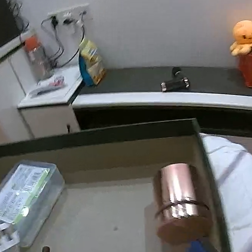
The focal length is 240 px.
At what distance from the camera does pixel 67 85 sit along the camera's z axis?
1.134m

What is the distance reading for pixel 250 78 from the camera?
3.106 ft

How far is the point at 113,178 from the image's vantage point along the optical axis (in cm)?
25.0

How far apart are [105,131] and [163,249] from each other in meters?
0.127

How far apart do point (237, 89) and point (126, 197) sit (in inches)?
35.87

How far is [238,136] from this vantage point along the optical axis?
0.922 meters

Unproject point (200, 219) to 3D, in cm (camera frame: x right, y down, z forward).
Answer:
(5.8, 6.6, 15.8)

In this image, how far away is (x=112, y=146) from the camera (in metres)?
0.241

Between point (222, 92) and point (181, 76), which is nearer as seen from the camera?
point (222, 92)

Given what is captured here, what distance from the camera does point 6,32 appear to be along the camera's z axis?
107.2cm

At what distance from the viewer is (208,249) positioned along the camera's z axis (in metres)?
0.089

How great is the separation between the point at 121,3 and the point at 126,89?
45.5cm

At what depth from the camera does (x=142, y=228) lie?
19.7 centimetres

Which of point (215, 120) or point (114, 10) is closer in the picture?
point (215, 120)

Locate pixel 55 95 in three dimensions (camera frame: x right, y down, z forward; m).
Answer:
(-0.329, -0.150, 1.078)

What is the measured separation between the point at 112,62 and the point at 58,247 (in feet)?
3.879

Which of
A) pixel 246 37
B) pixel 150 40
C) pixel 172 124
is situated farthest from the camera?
pixel 150 40
